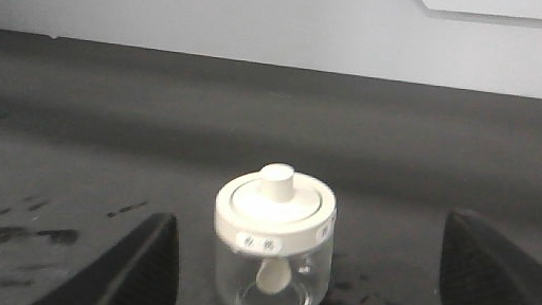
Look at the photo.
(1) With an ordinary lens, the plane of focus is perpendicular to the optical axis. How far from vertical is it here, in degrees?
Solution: 26°.
